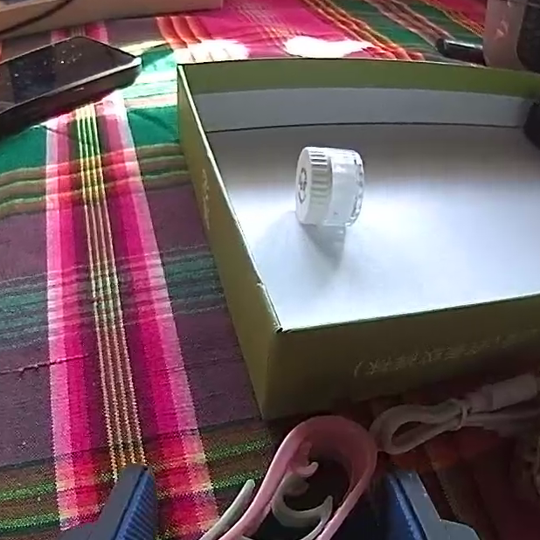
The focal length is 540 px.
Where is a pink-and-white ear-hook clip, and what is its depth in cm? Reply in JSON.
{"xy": [294, 515], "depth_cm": 12.2}
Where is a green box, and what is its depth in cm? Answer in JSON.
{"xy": [442, 358], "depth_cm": 13.5}
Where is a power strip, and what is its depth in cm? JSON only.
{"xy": [58, 9], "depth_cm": 30.8}
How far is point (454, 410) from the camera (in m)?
0.135
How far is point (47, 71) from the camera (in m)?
0.246
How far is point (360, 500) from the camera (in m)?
0.129
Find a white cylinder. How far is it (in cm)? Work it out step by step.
Location: (328, 188)
Edges: (328, 225), (331, 148)
Size in the image = √((331 - 328)² + (225 - 148)²) = 77 px
True size ≈ 2.6 cm
Distance = focal length × true size / size in the image = 540 × 2.6 / 77 = 18.2 cm
